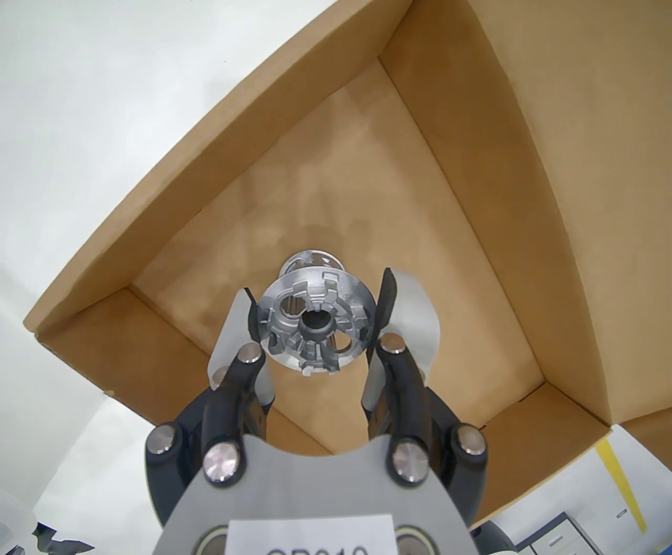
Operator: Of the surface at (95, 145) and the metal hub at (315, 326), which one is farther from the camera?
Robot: the surface at (95, 145)
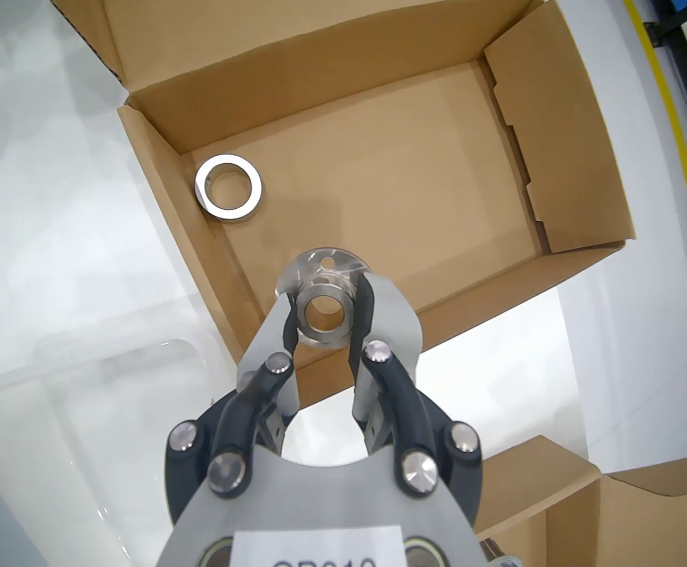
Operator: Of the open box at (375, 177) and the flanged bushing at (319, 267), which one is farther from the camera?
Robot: the open box
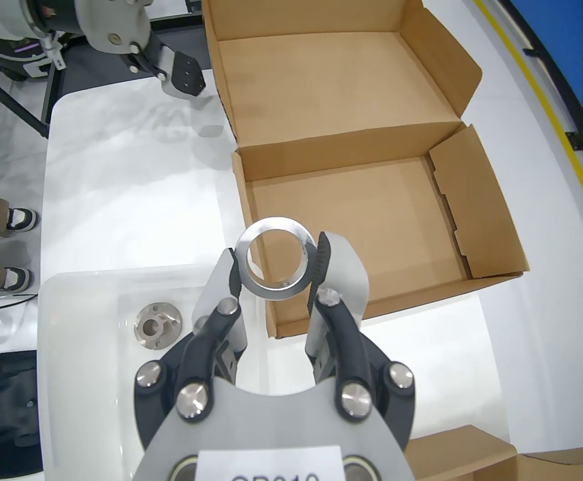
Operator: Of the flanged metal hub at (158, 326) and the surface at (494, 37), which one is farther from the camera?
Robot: the surface at (494, 37)
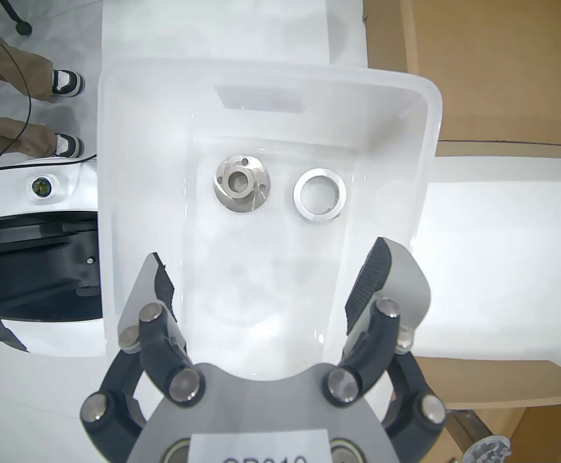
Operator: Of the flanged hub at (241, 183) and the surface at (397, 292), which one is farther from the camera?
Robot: the flanged hub at (241, 183)
